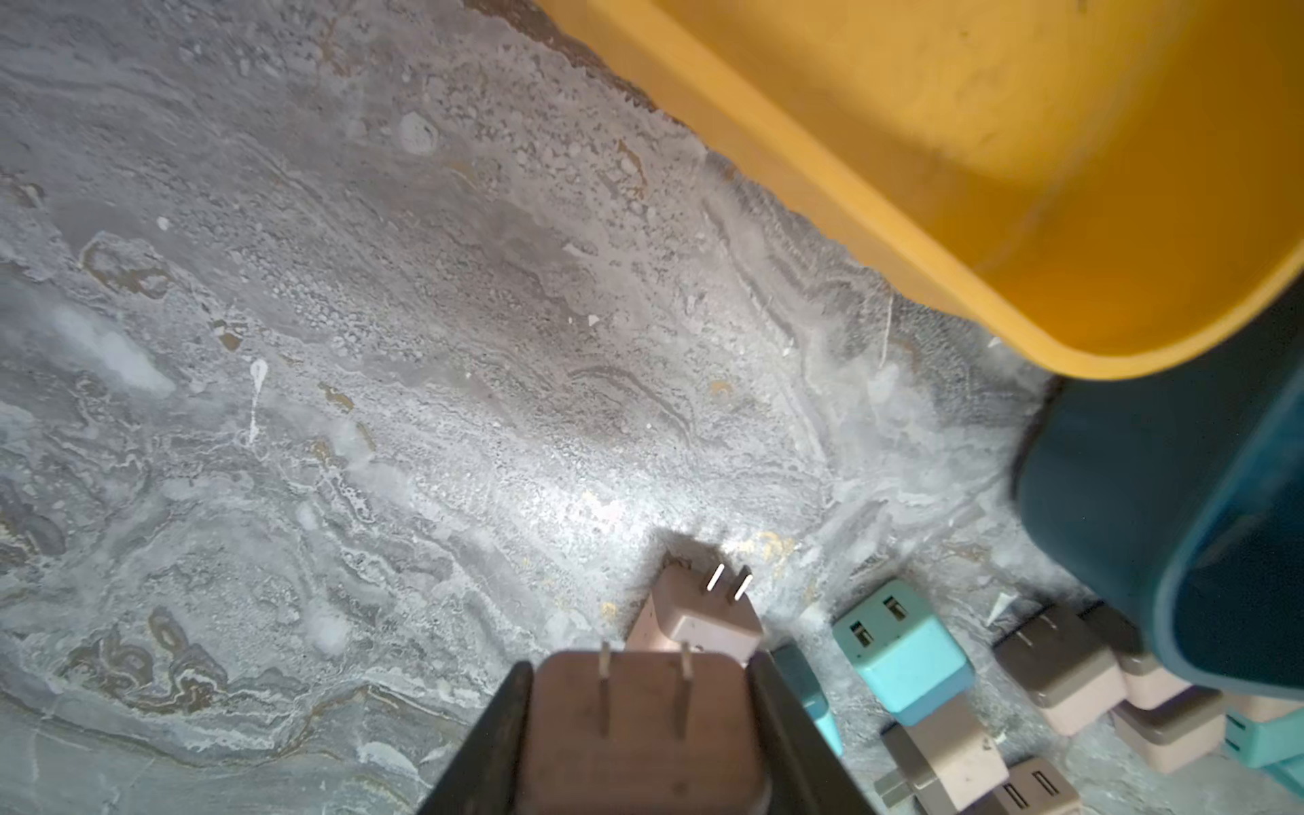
**open gripper how much for the teal plug at (903,652)? Measure in inches. Leave out the unit.**
1.5

**What depth would a depth sensor at the camera report for the teal plug at (903,652)? Measure in inches. Leave out the unit.**
7.4

**If I drew a straight line from the teal plug at (903,652) to the yellow bin at (1053,157), how long would it be? Measure in inches. Leave out the unit.**
7.1

**What's the camera depth reading for the yellow bin at (1053,157)? Measure in inches. Leave out the unit.**
6.1

